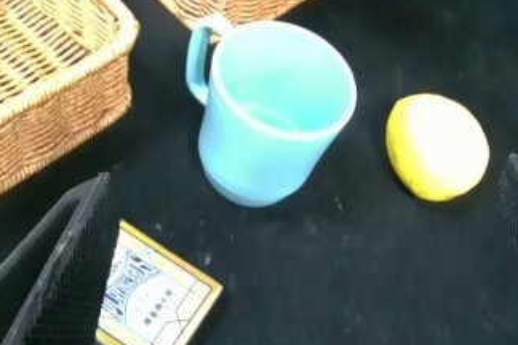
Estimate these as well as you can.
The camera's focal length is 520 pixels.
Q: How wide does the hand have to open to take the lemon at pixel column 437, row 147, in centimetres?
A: 7
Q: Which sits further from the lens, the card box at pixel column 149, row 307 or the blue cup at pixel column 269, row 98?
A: blue cup
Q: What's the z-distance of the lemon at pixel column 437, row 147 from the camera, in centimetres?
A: 35
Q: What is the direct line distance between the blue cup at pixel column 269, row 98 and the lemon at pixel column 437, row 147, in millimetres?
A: 117
